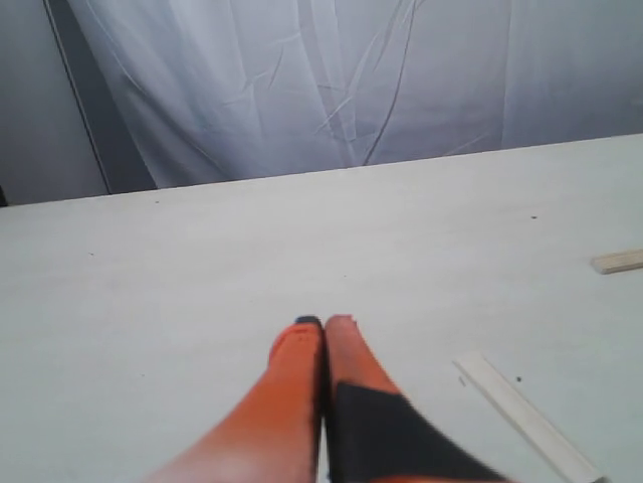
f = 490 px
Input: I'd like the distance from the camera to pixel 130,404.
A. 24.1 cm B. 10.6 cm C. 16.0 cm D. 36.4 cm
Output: D
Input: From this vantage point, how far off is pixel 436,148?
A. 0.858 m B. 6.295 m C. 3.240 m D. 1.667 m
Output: A
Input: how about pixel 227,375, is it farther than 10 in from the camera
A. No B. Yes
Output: B
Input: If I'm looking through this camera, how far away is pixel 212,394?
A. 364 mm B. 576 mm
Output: A
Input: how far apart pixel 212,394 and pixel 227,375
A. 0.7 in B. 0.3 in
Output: A
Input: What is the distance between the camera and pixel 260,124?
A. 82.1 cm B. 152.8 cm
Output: A
